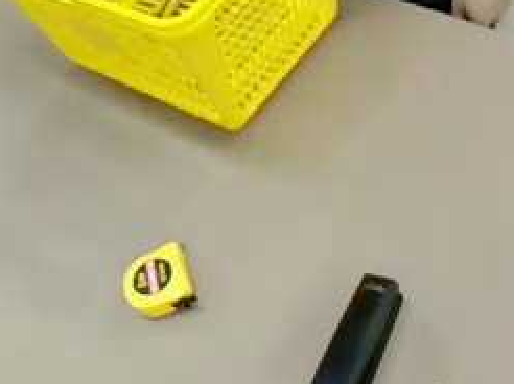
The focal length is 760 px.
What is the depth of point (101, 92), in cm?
86.5
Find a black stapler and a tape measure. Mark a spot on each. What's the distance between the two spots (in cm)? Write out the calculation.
Black stapler: pixel (345, 376), depth: about 54.0 cm
Tape measure: pixel (159, 286), depth: about 65.9 cm
Difference across the image: about 15.1 cm
Depth difference = 65.9 - 54.0 = 11.9 cm
Distance = sqrt(difference across the image^2 + depth difference^2) = sqrt(15.1^2 + 11.9^2) = 19.2 cm
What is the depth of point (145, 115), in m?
0.819
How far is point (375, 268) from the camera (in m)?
0.625
